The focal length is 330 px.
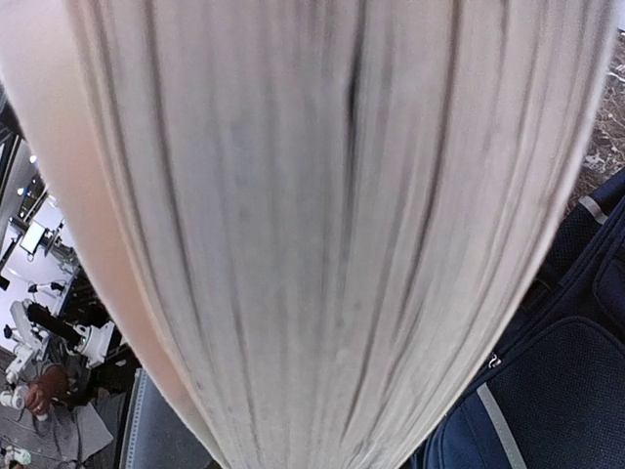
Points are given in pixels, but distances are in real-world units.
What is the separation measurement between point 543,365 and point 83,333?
3.829ft

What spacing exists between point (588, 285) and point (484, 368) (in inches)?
4.12

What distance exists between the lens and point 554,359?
0.18 metres

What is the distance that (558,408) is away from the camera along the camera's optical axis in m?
0.16

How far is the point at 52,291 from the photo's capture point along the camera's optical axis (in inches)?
106.53

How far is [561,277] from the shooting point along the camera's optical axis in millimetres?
220

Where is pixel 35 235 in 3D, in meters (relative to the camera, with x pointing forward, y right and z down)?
(2.671, -2.740, 0.011)

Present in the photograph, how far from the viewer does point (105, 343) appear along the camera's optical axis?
921 millimetres

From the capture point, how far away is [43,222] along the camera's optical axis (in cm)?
274.9

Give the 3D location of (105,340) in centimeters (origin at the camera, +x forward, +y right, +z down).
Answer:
(92.7, -64.5, 34.5)

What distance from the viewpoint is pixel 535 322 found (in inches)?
8.39

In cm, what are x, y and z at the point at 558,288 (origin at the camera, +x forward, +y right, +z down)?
(21.4, 20.5, 4.3)

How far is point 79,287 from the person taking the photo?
2.78m

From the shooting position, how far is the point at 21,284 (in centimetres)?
244.4
